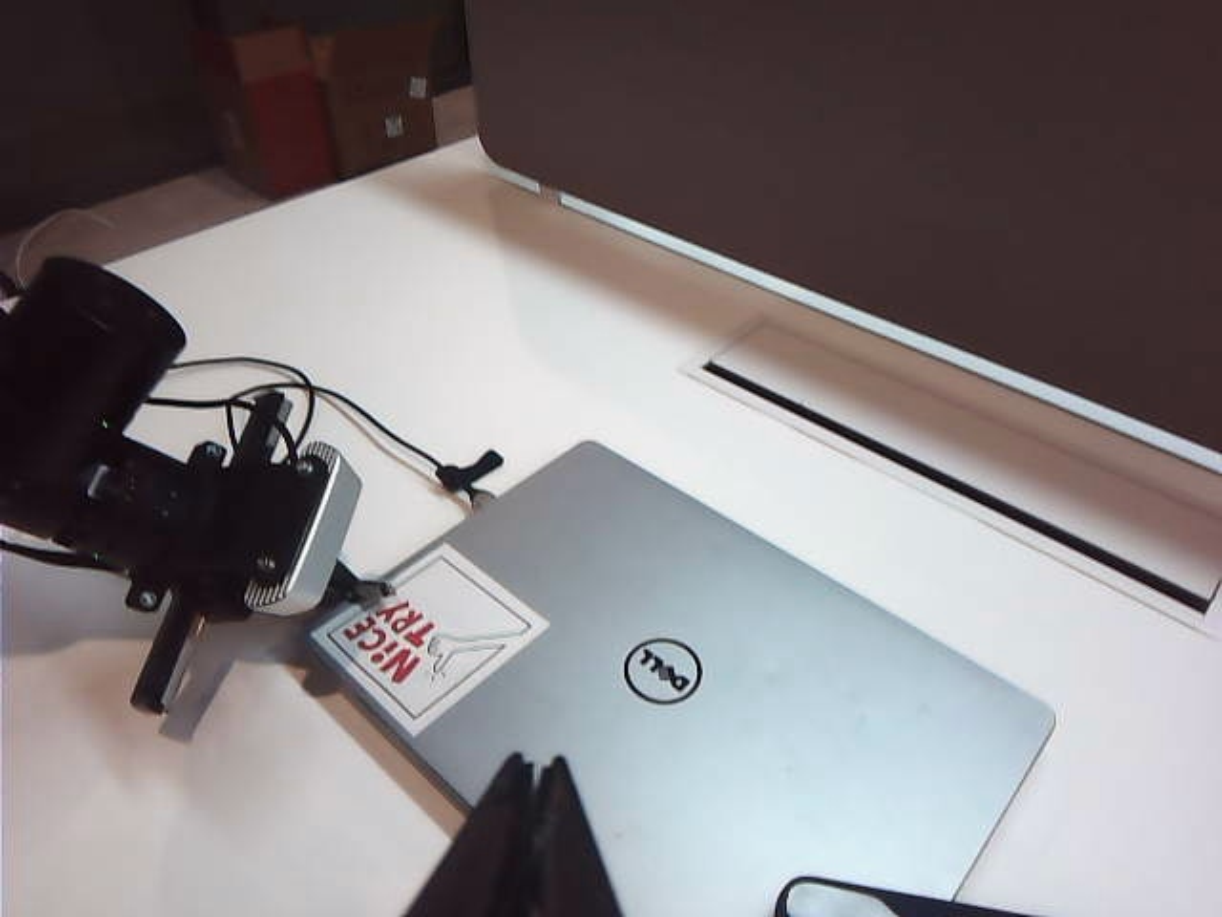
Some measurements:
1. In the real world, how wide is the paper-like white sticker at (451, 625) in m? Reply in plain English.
Around 0.090 m, I'd say.
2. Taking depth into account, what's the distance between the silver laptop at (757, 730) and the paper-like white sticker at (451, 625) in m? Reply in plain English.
I'd say 0.170 m.
